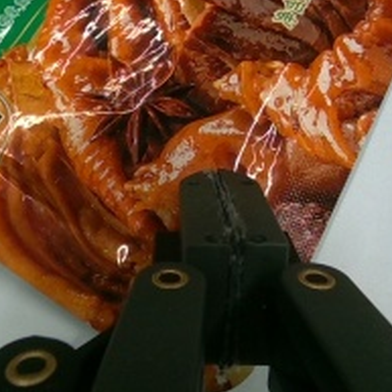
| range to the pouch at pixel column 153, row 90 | 12.2 centimetres |
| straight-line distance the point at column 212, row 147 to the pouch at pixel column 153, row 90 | 2.3 centimetres |
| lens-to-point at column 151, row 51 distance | 12.6 centimetres |
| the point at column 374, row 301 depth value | 11.7 centimetres |
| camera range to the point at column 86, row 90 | 12.0 centimetres |
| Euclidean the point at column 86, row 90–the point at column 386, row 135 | 9.0 centimetres |
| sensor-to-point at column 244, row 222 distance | 8.1 centimetres |
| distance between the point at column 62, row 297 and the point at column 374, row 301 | 7.9 centimetres |
